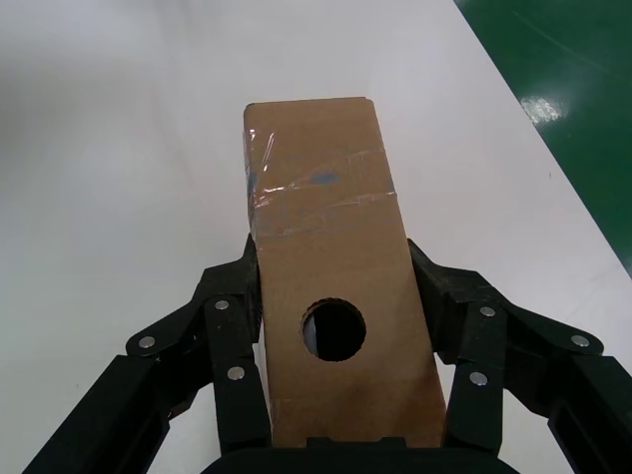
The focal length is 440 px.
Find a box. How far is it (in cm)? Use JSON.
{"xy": [353, 388], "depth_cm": 12.5}
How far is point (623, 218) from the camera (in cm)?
120.4
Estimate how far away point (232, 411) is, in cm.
8.4
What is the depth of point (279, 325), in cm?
13.2
